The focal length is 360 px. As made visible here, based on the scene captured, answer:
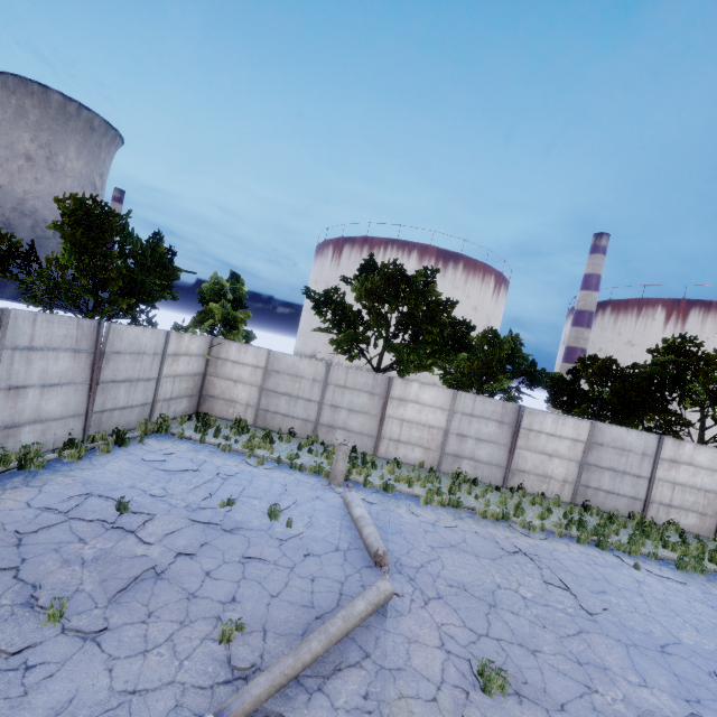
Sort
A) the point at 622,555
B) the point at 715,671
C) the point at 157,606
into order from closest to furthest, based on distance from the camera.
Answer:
the point at 157,606 → the point at 715,671 → the point at 622,555

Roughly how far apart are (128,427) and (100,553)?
735 cm

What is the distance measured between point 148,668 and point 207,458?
766cm

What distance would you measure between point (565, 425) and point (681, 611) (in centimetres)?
747

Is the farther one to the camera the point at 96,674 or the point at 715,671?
the point at 715,671

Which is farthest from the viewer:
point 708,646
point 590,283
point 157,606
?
point 590,283

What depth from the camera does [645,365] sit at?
18.3m

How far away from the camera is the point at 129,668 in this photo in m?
4.46

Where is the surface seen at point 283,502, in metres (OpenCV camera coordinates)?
(-2.03, 3.92, 9.75)

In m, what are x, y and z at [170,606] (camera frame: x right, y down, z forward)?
(-2.89, 3.83, 5.53)

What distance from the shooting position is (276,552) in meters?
7.48

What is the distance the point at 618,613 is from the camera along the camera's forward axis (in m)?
7.99

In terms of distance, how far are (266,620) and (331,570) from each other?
1.86 meters

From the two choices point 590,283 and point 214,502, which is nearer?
point 214,502

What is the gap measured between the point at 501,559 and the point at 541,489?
7.60 metres

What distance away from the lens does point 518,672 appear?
5.71 meters

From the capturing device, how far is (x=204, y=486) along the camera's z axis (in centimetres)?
967

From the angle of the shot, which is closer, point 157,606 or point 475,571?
point 157,606

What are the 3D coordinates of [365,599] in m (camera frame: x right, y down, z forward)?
(0.13, 4.15, 6.16)

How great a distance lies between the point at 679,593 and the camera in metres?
9.55

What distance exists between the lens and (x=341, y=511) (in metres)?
10.1

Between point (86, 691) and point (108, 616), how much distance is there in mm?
1133

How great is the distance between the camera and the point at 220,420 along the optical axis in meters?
16.7
